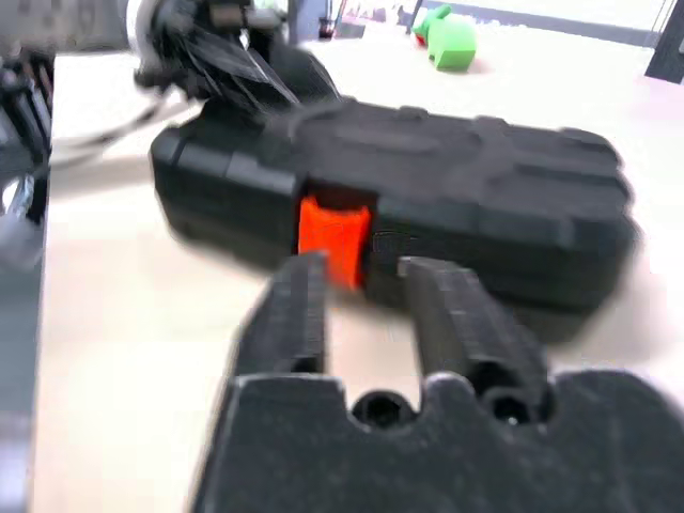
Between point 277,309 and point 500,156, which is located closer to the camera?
point 277,309

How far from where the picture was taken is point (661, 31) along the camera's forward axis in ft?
2.401

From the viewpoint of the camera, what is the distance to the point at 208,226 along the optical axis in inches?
8.15

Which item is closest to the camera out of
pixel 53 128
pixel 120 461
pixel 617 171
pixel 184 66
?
pixel 120 461

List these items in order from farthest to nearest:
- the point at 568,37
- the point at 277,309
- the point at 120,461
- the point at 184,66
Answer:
the point at 568,37
the point at 184,66
the point at 120,461
the point at 277,309

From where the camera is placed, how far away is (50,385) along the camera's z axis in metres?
0.166

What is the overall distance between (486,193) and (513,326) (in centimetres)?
9.8

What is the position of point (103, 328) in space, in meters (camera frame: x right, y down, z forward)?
(-0.109, 0.034, 0.192)

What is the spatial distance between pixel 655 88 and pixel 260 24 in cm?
63.0

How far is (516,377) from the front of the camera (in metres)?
0.069

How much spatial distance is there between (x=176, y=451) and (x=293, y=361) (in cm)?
10.7

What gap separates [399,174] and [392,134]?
0.153ft

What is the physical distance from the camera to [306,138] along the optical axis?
0.672ft

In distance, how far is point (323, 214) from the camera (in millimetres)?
173

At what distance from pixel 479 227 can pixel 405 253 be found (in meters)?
0.029

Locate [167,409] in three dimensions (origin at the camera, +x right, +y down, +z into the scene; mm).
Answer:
(-66, 60, 161)

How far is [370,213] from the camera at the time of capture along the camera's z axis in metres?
0.169

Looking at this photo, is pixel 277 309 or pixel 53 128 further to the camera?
pixel 53 128

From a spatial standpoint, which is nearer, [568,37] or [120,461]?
[120,461]

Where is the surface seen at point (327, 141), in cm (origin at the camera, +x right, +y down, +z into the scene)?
(-0.5, -5.4, 20.3)

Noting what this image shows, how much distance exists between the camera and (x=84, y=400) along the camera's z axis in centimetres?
16.2

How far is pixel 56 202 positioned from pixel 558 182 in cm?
29.6

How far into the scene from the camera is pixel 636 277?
23.8 cm
